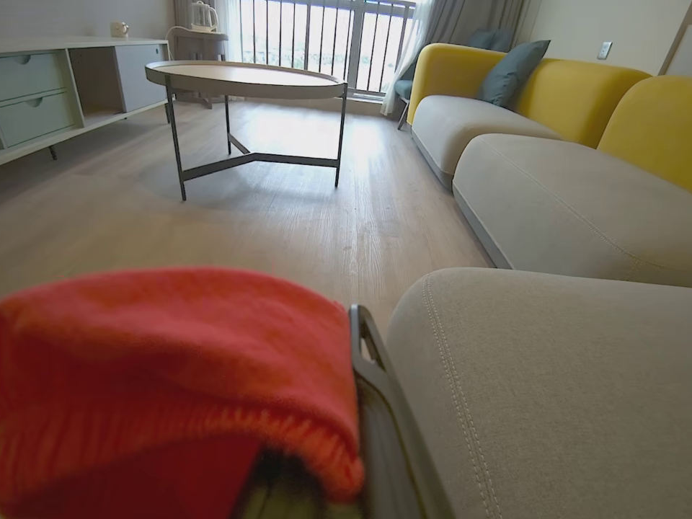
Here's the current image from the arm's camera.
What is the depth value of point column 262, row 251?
117.6 cm.
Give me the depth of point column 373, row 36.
Its depth is about 342.6 cm.
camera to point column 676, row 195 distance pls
Depth: 91.8 cm.
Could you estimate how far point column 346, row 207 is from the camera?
154.8 cm from the camera.
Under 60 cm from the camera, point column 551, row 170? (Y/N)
N.
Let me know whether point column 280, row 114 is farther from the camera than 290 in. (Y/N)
N.
